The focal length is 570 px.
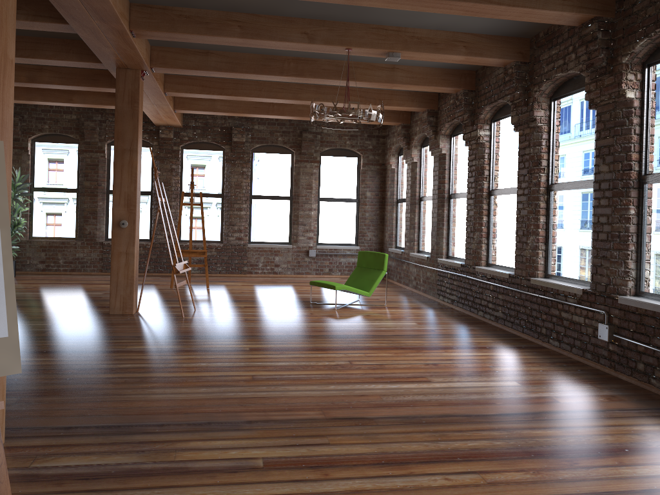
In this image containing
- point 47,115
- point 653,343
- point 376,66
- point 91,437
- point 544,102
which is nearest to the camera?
point 91,437

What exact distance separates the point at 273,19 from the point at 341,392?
3.86m

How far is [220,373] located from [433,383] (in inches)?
67.4

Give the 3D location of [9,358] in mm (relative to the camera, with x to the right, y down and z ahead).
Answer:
(-1238, 528, 2204)

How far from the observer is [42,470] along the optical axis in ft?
9.21

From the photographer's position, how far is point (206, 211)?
40.0 feet

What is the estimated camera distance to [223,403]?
3899 mm

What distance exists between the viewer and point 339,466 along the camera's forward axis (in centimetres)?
295

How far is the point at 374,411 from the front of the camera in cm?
382

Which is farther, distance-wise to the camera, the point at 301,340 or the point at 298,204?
the point at 298,204

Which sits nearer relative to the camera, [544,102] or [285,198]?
[544,102]

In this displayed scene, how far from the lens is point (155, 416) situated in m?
3.61

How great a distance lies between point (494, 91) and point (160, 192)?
4475mm

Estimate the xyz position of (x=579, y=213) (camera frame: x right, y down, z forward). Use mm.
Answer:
(2539, -82, 5804)

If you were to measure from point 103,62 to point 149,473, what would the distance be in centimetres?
545

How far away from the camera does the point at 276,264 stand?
12.3 meters

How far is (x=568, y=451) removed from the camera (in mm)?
3241

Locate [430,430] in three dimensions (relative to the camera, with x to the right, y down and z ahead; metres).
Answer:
(0.62, 1.29, 3.51)

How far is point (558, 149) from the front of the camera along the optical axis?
6.26m

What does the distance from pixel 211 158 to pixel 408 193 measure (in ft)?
14.2

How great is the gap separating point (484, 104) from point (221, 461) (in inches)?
237

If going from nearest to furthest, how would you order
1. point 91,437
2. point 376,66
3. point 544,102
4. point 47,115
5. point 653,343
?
point 91,437 → point 653,343 → point 544,102 → point 376,66 → point 47,115

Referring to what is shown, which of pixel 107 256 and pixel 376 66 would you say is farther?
pixel 107 256
